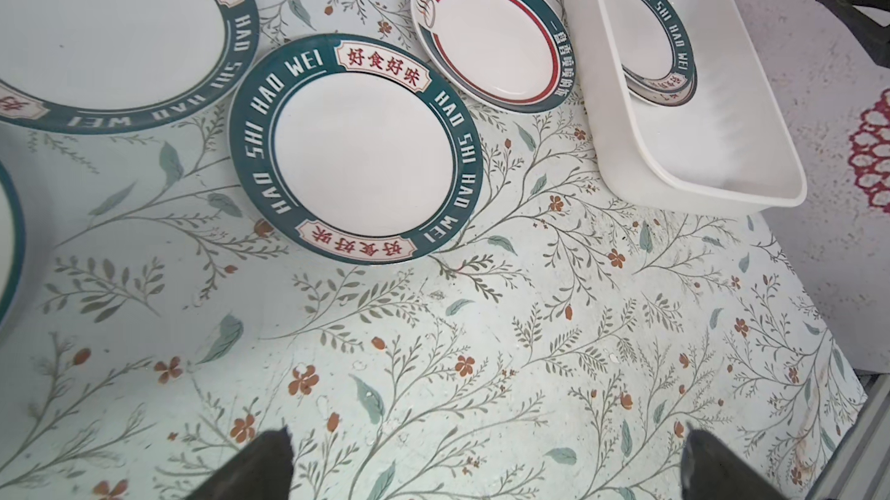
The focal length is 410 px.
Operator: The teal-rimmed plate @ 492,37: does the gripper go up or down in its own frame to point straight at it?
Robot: up
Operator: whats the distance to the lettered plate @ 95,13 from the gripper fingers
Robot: 356 millimetres
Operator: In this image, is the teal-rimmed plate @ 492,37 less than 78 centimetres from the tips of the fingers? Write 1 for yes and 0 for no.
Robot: 1
